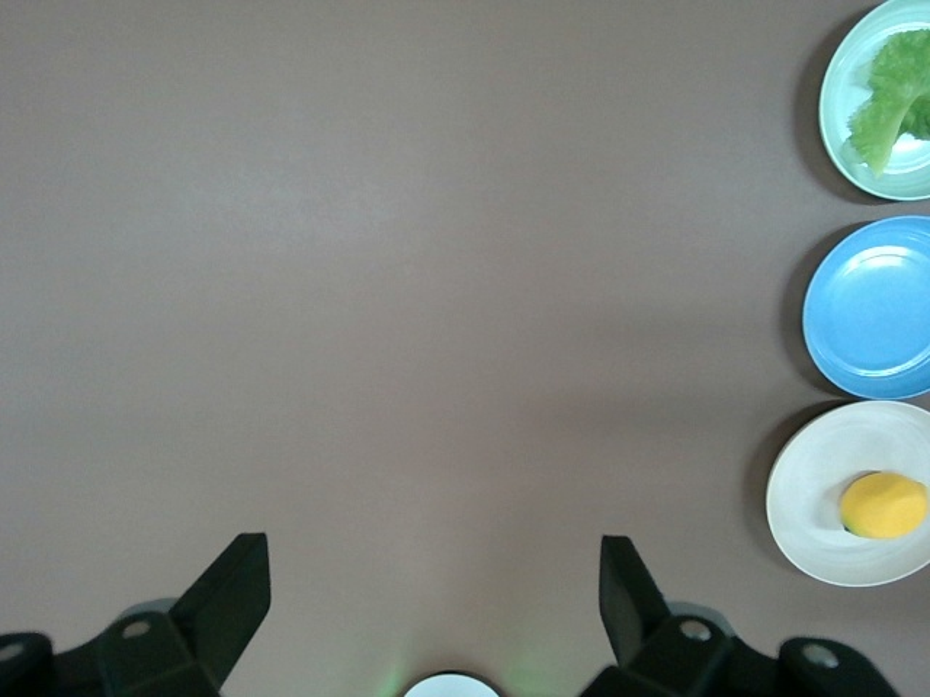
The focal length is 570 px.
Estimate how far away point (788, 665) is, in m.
0.09
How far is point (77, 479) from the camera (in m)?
0.69
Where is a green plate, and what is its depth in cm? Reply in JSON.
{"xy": [842, 109], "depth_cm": 57.9}
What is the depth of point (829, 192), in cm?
60.2
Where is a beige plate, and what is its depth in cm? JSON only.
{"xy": [799, 501], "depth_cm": 65.3}
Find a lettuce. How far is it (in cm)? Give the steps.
Location: (895, 93)
Opposite edges: (889, 37), (889, 159)
Size in pixels = 159 - 37 = 122 px
Real size ≈ 12.2 cm
Distance = focal length × real size / size in pixels = 570 × 12.2 / 122 = 57.0 cm
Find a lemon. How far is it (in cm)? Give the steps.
Location: (884, 507)
Opposite edges: (884, 472), (884, 539)
Size in pixels = 539 - 472 = 67 px
Real size ≈ 7.3 cm
Distance = focal length × real size / size in pixels = 570 × 7.3 / 67 = 62.1 cm
